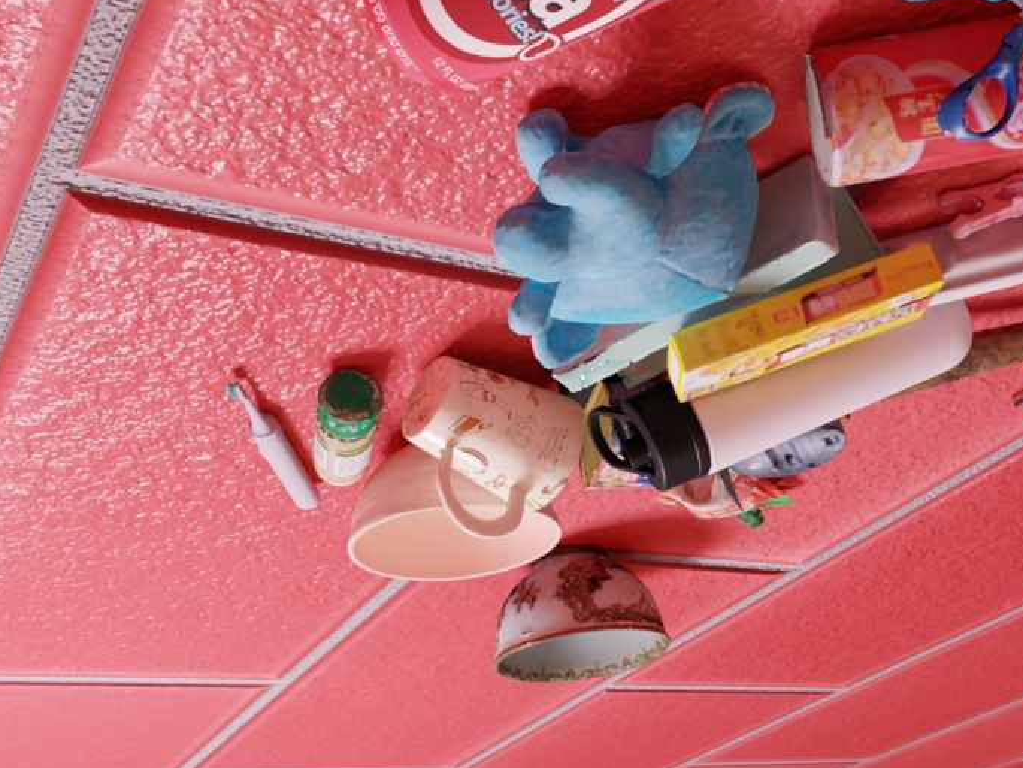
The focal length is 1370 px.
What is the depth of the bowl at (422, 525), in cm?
99.5
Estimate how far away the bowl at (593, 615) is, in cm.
123.8
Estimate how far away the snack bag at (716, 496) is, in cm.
114.7
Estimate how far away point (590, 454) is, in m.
0.911
